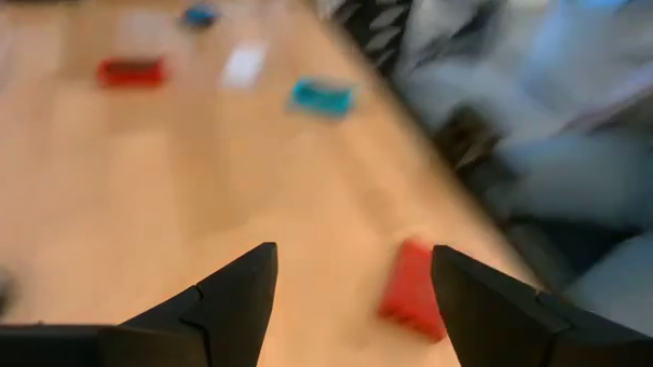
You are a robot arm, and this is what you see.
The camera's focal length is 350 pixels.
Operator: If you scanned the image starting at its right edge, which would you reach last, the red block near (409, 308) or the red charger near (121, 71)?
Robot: The red charger.
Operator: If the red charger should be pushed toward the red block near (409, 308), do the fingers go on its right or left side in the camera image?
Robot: Left.
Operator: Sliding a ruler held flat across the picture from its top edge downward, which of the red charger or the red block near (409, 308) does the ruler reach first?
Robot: The red charger.
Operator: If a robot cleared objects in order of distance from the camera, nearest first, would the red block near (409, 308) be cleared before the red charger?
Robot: Yes.
